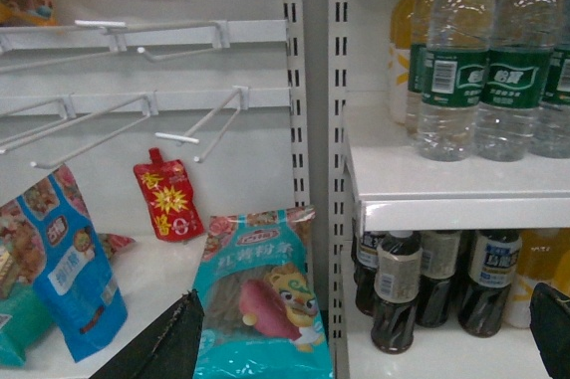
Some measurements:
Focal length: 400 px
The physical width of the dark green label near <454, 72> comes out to 6cm.
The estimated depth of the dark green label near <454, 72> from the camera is 40cm.
